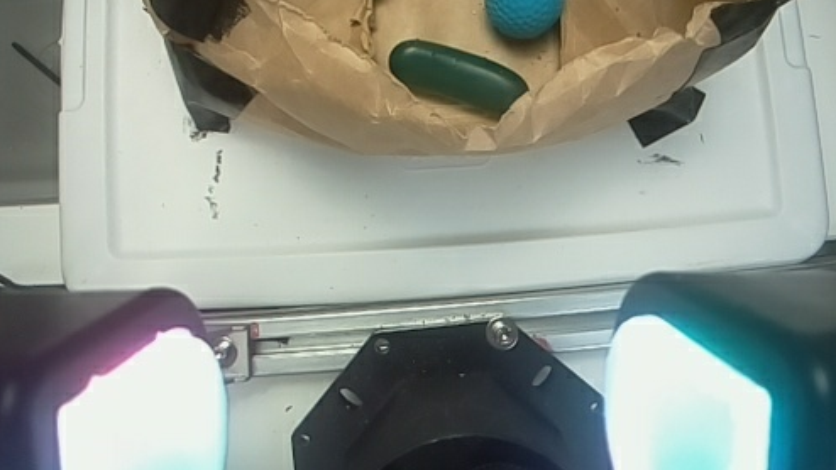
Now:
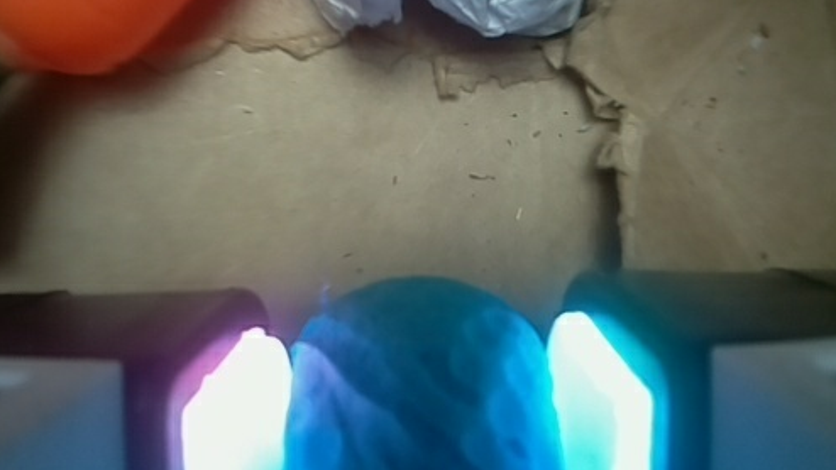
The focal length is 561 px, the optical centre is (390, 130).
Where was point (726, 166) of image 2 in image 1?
out of view
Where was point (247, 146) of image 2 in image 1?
out of view
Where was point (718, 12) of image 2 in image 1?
out of view
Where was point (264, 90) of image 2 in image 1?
out of view
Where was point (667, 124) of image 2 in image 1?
out of view
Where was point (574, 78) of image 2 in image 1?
out of view
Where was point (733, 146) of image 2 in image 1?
out of view
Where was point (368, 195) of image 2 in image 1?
out of view
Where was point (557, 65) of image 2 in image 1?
out of view
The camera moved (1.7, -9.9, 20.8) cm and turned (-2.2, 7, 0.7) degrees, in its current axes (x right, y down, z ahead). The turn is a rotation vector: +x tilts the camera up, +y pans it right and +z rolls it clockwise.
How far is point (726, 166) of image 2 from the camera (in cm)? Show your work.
In image 1: out of view, so can't triangulate
Depth by eye ≈ 9.4 cm
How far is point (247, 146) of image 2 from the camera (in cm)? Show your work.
In image 1: out of view, so can't triangulate
Depth by eye ≈ 8.6 cm
